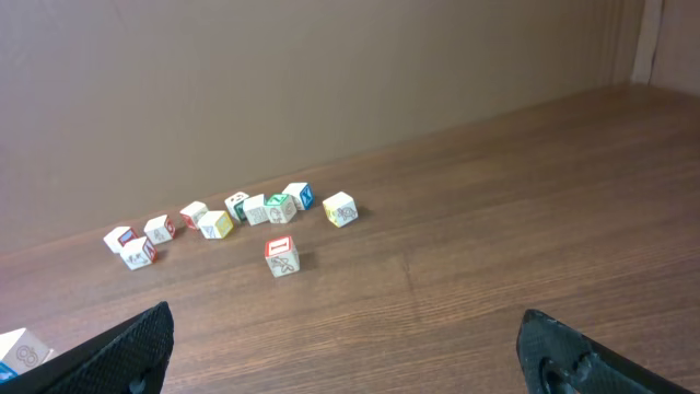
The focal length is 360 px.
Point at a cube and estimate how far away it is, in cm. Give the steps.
Pixel: (280, 250)
Edge pixels: (276, 238), (287, 274)
Apparent size = √((287 - 276)² + (274 - 238)²) = 38 px
Actual size ≈ 4.1 cm
Distance = focal length · actual size / apparent size = 360 · 4.1 / 38 = 38.8 cm
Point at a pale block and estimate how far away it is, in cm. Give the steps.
Pixel: (139, 255)
Edge pixels: (133, 240), (144, 266)
Apparent size = √((144 - 133)² + (266 - 240)²) = 28 px
Actual size ≈ 3.9 cm
Distance = focal length · actual size / apparent size = 360 · 3.9 / 28 = 50.1 cm
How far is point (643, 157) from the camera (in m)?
0.412
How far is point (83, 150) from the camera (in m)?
0.585
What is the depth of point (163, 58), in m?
0.528
